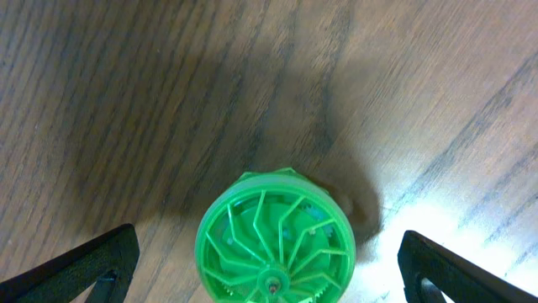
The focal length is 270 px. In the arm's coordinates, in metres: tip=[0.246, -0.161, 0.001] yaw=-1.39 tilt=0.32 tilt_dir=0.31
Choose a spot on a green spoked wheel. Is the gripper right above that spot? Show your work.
Green spoked wheel: pixel (276, 244)
Spot straight below the gripper: (265, 250)
Gap right in the image ≈ 0.004 m
Gap up in the image ≈ 0.008 m
Image right, in the arm's axes = (cos(yaw), sin(yaw)) = (cos(-1.39), sin(-1.39)) = (0.180, -0.984)
Image up, in the arm's axes = (-sin(yaw), cos(yaw)) = (0.984, 0.180)
Move = gap right × image right + gap up × image up = 0.004 × (0.180, -0.984) + 0.008 × (0.984, 0.180) = (0.009, -0.002) m
Goal = tip + move = (0.246, -0.161) + (0.009, -0.002) = (0.255, -0.163) m
Length of the move = √(0.009² + (-0.002)²) = 0.009 m
Lined up (within 0.02 m)? 0.009 < 0.02, so yes
